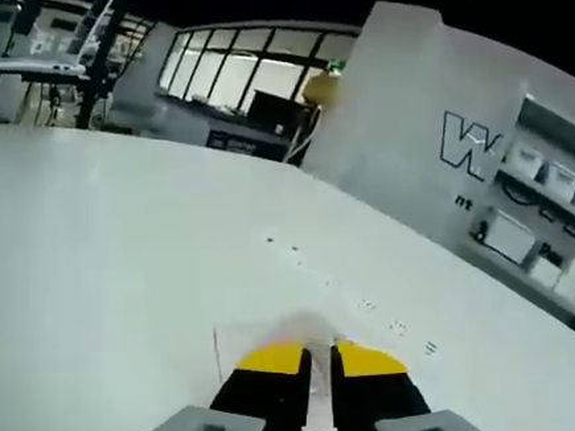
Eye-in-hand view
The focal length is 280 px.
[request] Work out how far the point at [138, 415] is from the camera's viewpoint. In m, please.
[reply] 0.101 m
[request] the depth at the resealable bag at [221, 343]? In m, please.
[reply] 0.176 m
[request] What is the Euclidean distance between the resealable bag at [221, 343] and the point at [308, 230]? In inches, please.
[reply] 11.8 in
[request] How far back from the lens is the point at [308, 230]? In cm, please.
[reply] 45.8 cm
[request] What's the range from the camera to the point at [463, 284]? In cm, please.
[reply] 48.3 cm
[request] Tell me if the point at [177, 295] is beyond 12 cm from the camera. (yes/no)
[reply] yes
